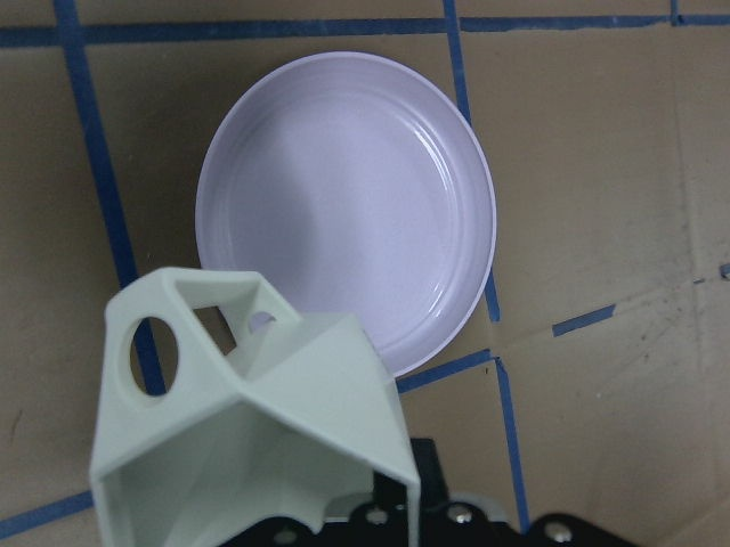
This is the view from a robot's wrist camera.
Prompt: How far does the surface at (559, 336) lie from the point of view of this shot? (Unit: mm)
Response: 429mm

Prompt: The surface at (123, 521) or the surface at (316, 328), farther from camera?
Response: the surface at (316, 328)

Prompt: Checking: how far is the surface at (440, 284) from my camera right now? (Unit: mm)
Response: 367mm

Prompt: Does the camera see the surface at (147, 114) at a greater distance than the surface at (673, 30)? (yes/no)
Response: no

